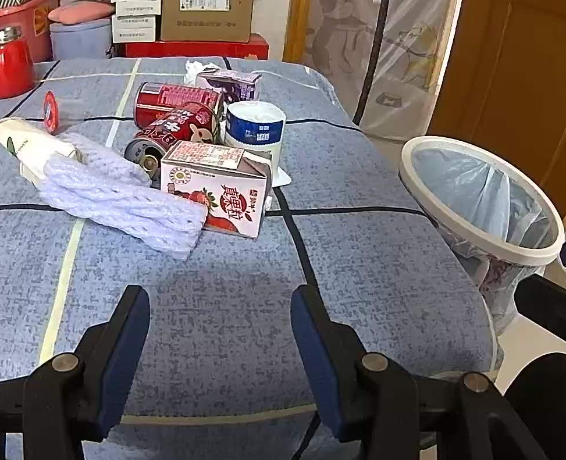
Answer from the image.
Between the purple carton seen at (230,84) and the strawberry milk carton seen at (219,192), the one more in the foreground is the strawberry milk carton.
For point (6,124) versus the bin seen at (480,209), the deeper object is the bin seen at (480,209).
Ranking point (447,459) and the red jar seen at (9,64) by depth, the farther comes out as the red jar seen at (9,64).
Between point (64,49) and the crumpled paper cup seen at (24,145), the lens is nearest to the crumpled paper cup seen at (24,145).
